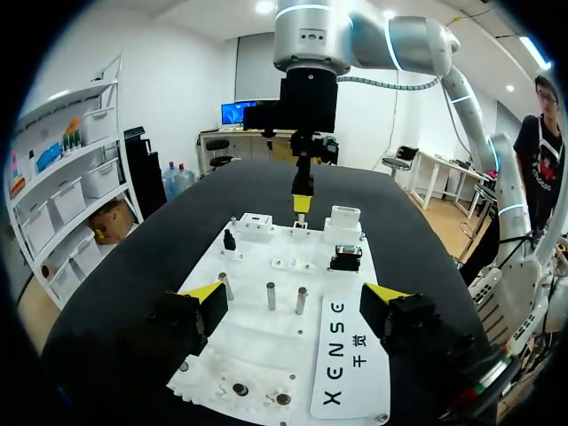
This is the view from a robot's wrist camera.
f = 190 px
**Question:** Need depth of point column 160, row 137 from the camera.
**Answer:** 166.8 cm

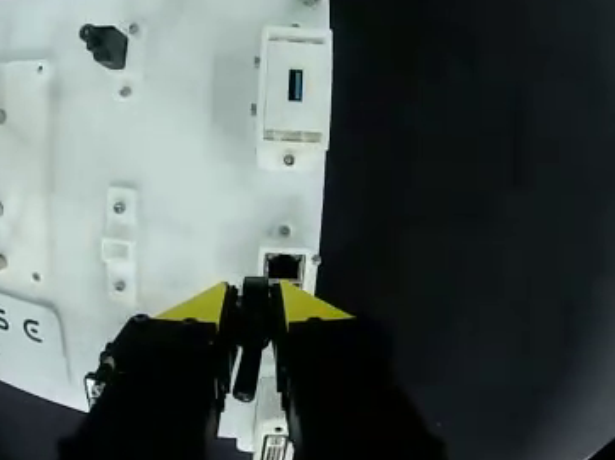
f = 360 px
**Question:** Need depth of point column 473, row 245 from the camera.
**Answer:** 18.5 cm

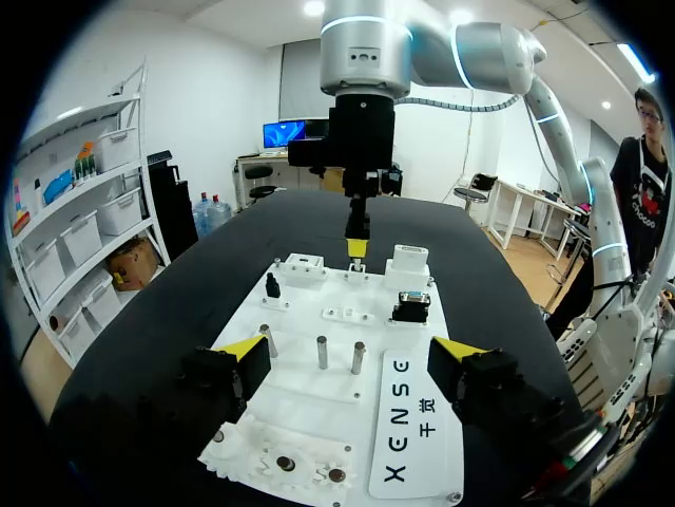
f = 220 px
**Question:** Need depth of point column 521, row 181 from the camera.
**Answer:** 206.9 cm

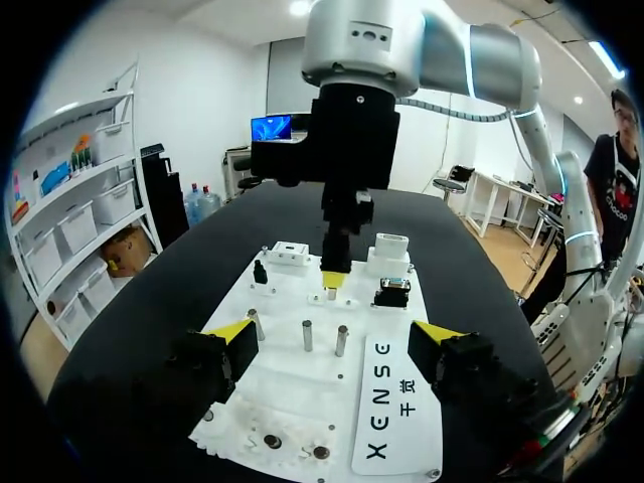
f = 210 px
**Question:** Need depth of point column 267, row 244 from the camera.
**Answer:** 37.8 cm

